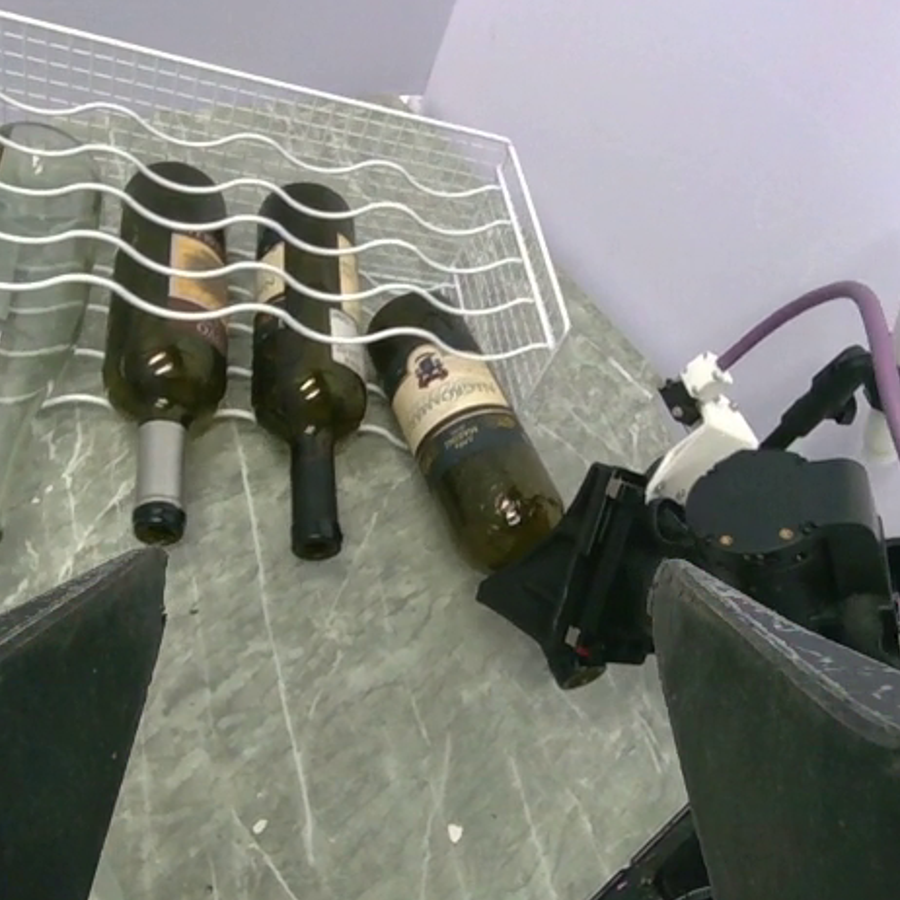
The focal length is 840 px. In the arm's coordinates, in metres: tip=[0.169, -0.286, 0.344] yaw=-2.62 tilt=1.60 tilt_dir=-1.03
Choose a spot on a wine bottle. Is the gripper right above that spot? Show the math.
Wine bottle: at (166, 353)
Where the gripper would land: below the picture
Offset right in the picture: about -0.073 m
Offset up in the picture: about 0.293 m
Picture right, in the arm's axes = (cos(yaw), sin(yaw)) = (cos(-2.62), sin(-2.62)) = (-0.867, -0.498)
Picture up, in the arm's axes = (-sin(yaw), cos(yaw)) = (0.498, -0.867)
Move = offset right * picture right + offset up * picture up = -0.073 * (-0.867, -0.498) + 0.293 * (0.498, -0.867) = (0.209, -0.218) m
New position = tip + move = (0.169, -0.286) + (0.209, -0.218) = (0.378, -0.504) m
Distance to move = sqrt(0.209^2 + (-0.218)^2) = 0.302 m
Lined up (within 0.02 m)? 0.302 >= 0.02, so no
